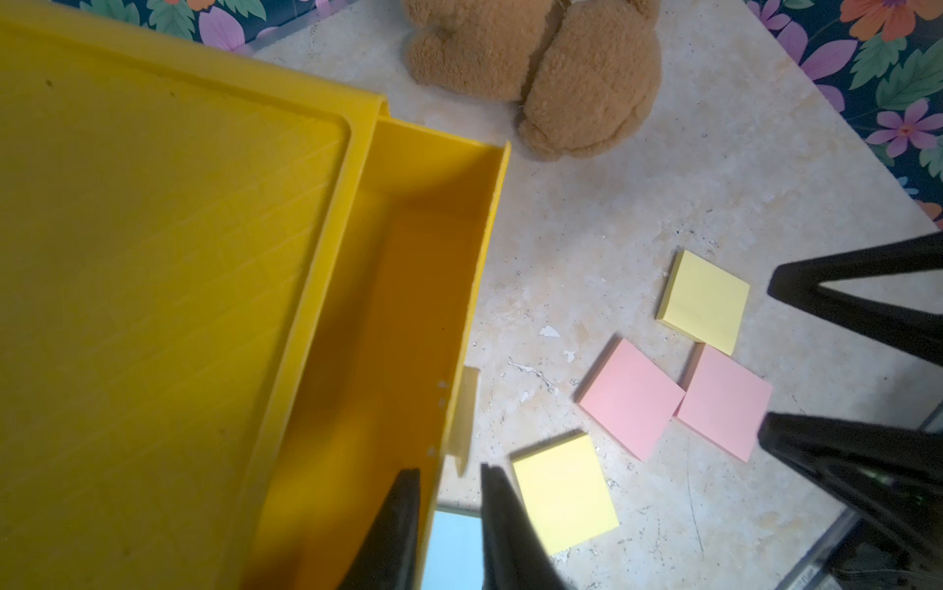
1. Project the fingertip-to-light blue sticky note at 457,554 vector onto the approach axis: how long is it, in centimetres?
9.5
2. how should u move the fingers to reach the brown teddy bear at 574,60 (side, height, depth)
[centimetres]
9.6 to the right, 12.8 up, 25.5 forward
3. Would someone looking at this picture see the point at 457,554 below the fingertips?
Yep
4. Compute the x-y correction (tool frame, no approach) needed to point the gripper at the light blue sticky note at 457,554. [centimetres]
0.1 to the right, 22.1 down
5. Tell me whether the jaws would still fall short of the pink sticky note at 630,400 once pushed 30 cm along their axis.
Nope
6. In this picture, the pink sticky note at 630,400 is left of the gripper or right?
right
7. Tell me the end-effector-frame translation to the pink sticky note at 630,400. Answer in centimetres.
16.8 to the right, 13.8 down, 17.8 forward
